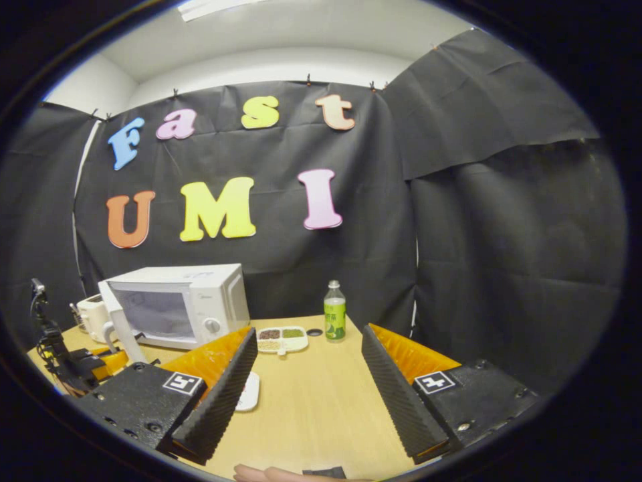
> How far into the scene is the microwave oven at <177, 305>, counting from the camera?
It's roughly 25.7 inches from the lens.
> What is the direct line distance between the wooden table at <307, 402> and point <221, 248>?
~28.2 inches
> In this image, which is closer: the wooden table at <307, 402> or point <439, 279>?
The wooden table at <307, 402>, I think.
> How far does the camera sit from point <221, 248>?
I'd say 32.0 inches.
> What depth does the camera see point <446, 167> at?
Depth: 26.1 inches.
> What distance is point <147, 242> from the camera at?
It's 29.6 inches away.
